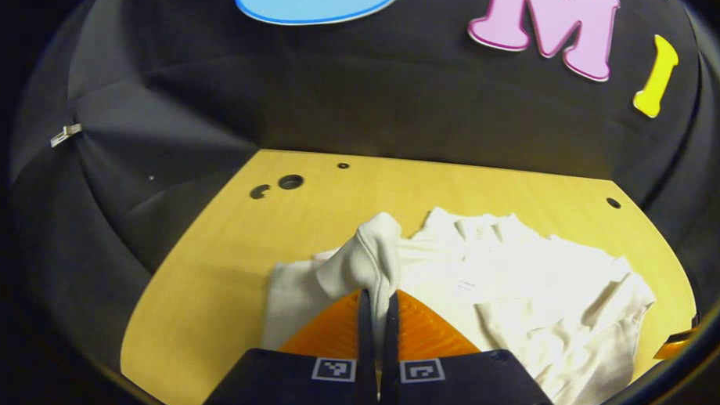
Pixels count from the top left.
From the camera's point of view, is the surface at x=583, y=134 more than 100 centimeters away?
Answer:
No.
